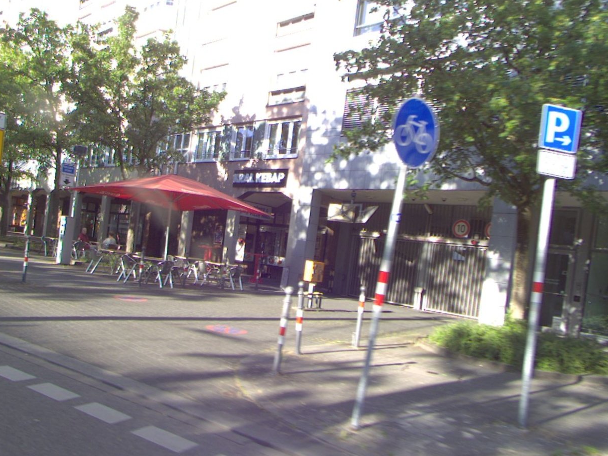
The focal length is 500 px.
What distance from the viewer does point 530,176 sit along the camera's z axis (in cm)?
932

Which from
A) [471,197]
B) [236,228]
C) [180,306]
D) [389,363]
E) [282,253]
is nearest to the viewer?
[389,363]

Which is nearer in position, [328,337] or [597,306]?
[328,337]

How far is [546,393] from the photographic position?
275 inches

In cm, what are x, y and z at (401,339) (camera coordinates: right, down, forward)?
(200, 221, 1034)

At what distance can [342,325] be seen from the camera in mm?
11236

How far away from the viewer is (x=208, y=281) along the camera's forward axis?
17804mm

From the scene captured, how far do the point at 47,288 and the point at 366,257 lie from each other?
1357 centimetres

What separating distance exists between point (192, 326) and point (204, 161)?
15.1 meters

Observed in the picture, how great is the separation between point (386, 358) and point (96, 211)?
31.1m

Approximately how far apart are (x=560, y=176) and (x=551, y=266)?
13333mm

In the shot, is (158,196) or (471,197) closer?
(471,197)

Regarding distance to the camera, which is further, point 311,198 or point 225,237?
point 225,237

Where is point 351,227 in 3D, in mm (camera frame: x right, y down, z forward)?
(1870, -14, 20244)

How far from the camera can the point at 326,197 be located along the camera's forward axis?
19.6 meters

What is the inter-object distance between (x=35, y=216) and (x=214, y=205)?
1123 inches

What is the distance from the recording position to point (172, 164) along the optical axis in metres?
24.0

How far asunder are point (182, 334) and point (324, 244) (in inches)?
681

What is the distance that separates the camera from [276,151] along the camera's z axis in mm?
19976

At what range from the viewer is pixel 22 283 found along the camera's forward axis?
35.2ft

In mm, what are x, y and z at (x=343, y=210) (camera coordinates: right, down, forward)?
(1359, -565, 17603)

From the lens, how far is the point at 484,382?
283 inches

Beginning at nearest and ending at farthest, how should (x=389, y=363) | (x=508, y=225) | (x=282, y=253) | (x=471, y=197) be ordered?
(x=389, y=363) → (x=508, y=225) → (x=471, y=197) → (x=282, y=253)
